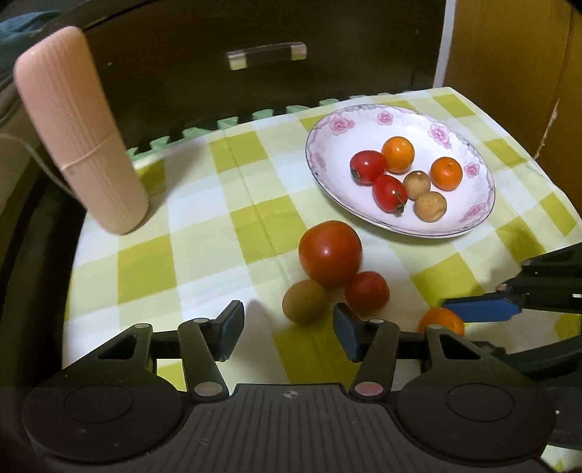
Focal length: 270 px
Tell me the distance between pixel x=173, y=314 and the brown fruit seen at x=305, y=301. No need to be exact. About 10 cm.
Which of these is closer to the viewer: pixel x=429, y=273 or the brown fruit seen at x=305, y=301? It looks like the brown fruit seen at x=305, y=301 is nearer.
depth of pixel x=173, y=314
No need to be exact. It's about 18 cm away.
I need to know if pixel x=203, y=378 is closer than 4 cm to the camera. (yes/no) no
